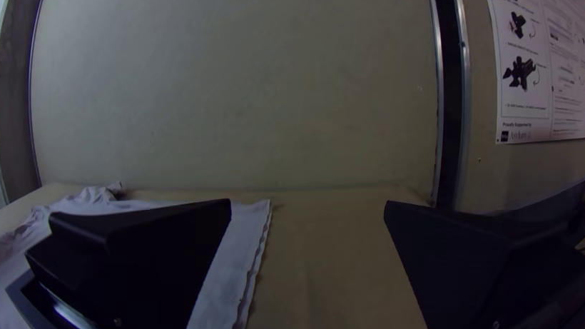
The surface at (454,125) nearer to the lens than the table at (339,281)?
no

